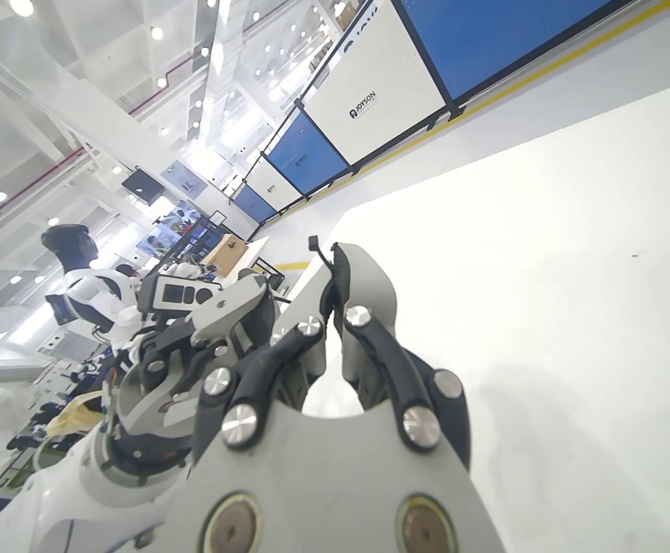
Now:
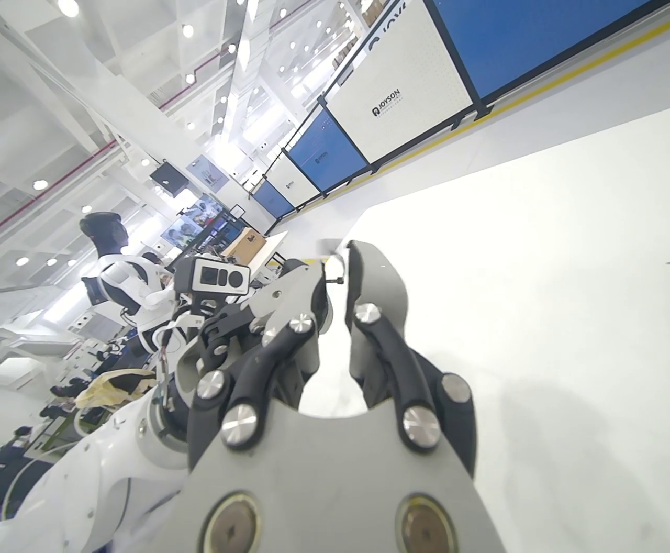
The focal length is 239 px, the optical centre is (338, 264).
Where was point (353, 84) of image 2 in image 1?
[329, 87]
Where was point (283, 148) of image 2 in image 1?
[263, 152]
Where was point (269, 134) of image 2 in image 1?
[248, 138]
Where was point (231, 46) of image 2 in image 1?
[204, 49]
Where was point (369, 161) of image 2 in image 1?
[349, 163]
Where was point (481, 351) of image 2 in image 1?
[466, 347]
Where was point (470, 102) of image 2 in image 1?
[443, 104]
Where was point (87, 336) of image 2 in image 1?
[60, 357]
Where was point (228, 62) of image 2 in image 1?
[201, 65]
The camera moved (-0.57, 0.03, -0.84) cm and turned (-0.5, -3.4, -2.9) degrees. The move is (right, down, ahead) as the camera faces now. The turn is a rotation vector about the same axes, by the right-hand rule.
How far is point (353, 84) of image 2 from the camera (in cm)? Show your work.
Same point in image 1: (329, 87)
Lens distortion: small
Corrected for the turn = (329, 87) rotated by (0.5, 3.4, 2.9) degrees = (352, 84)
Shift in x = 352 - 353 = -1 px, too small to triangulate
Estimated depth ~ 235.8 cm
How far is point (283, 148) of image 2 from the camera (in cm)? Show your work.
Same point in image 1: (263, 152)
Lens distortion: small
Corrected for the turn = (263, 152) rotated by (0.5, 3.4, 2.9) degrees = (284, 148)
Shift in x = 284 - 283 = 1 px, too small to triangulate
Estimated depth ~ 356.6 cm
